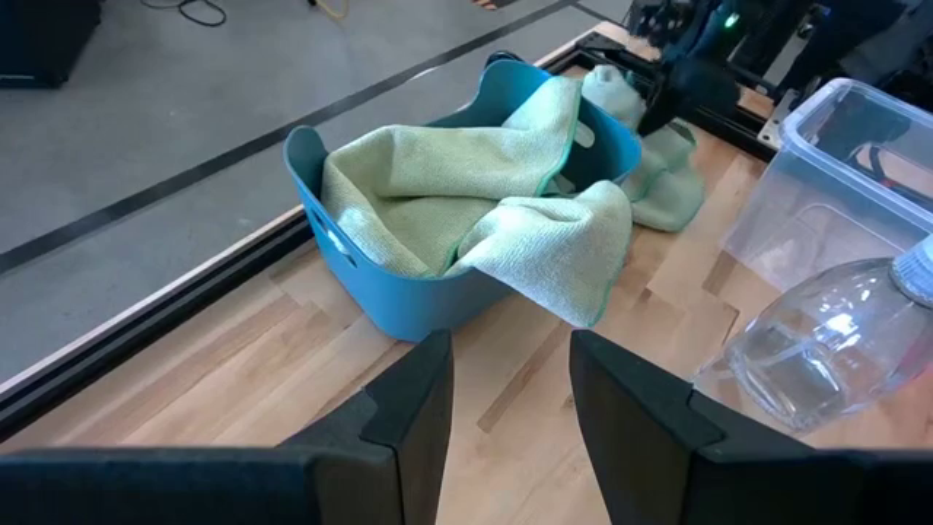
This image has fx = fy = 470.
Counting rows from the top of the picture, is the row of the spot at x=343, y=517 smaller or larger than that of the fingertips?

larger

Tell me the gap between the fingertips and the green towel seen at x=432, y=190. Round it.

0.34 metres

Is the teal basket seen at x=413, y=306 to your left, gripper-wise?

yes

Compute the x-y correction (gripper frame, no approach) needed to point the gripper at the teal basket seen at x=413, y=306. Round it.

left: 0.05 metres, down: 0.08 metres

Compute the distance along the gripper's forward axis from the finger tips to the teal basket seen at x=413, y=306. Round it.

0.20 metres

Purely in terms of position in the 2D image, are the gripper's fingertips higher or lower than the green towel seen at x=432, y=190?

lower

